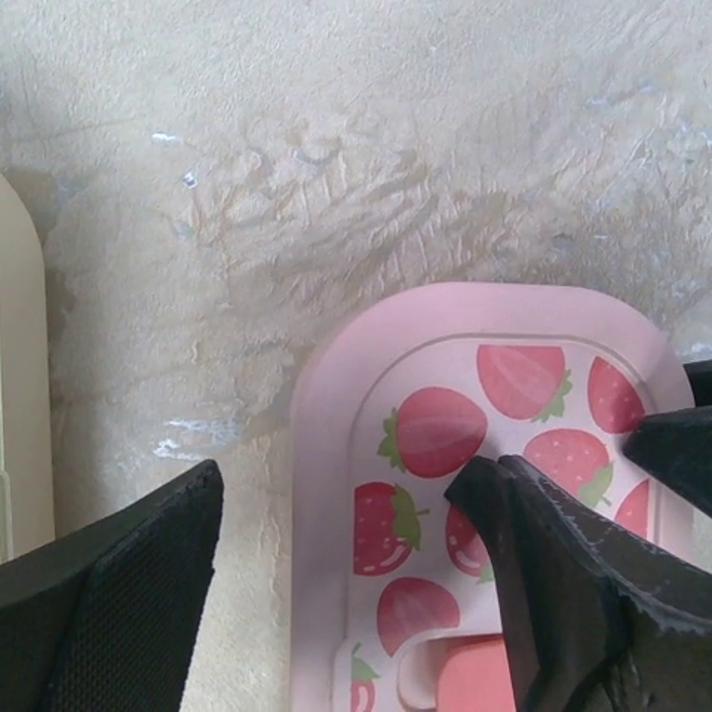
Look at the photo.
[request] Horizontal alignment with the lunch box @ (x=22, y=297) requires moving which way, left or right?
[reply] left
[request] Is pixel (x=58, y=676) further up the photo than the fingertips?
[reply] no
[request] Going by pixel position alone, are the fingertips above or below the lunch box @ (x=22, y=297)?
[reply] below
